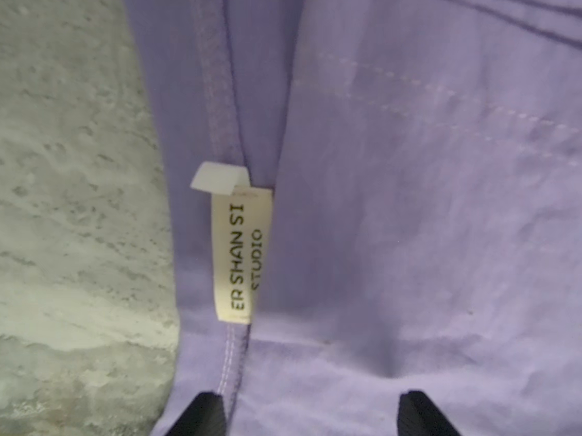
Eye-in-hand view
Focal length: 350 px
Q1. How long is the cream sewn-in tag at pixel (x=241, y=212) in actual size, in inches? Reply in plain English.
A1. That's around 1.6 in.

Q2. How wide does the hand have to open to take the cream sewn-in tag at pixel (x=241, y=212), in inches? Reply in plain English.
A2. About 0.6 in, judging by the image.

Q3. Compute the depth of the cream sewn-in tag at pixel (x=241, y=212) in camera coordinates. Use inches. Reply in plain English.
A3. Roughly 3.8 in from the viewpoint.

